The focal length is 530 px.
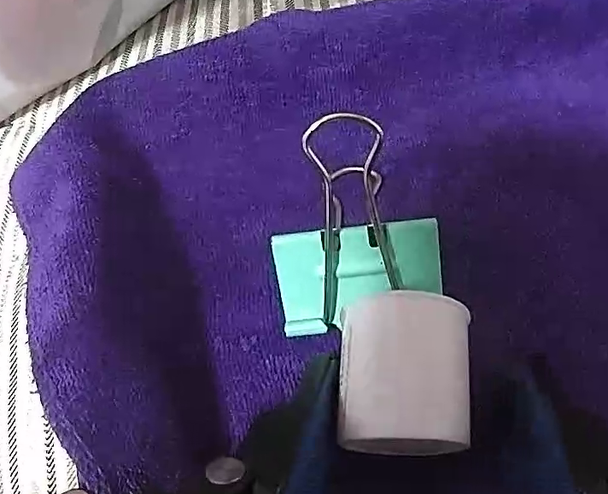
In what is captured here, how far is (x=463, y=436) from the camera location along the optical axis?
0.10 metres

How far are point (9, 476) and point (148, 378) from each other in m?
0.07

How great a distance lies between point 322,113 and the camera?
0.539 feet

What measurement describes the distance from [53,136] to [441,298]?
0.405 ft

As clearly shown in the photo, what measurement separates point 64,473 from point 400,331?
111 millimetres

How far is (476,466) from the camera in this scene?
4.40 inches

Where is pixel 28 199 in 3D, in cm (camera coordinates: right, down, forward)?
(-8.5, -1.3, 14.4)

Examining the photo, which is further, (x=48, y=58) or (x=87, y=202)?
(x=48, y=58)

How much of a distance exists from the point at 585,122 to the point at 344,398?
0.12 meters

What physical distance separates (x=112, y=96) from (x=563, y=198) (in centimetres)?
14.4

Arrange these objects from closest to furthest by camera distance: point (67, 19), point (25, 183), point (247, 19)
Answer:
point (25, 183) → point (67, 19) → point (247, 19)

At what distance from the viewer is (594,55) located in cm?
16.3

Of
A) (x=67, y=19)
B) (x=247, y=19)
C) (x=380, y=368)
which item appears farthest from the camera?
(x=247, y=19)

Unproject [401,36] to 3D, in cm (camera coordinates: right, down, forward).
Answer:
(2.9, -6.7, 15.6)

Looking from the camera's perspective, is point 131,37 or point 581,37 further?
point 131,37

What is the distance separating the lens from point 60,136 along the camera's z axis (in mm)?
147

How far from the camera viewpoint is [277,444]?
90mm

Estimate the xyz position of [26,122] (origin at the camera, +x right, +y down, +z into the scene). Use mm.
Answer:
(-135, -56, 219)

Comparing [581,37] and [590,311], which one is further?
[581,37]

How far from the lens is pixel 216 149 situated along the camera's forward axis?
0.530 ft

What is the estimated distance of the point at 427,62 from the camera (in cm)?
16.1

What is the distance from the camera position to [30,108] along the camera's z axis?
0.22m

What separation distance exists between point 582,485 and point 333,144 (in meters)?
0.12
